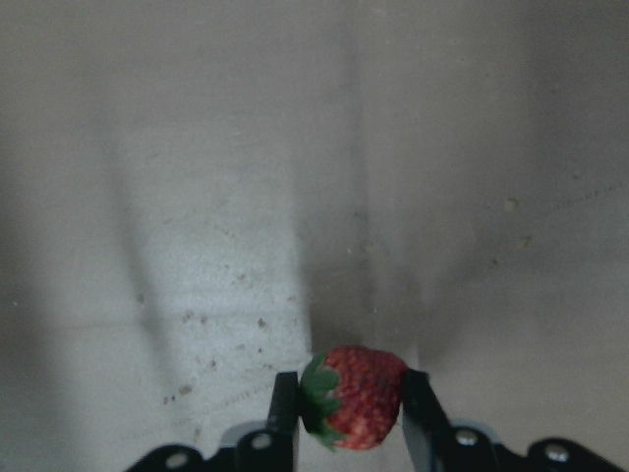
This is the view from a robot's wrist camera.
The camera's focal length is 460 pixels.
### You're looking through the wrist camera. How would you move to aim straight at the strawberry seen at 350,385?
0.1 cm left / 1.2 cm up

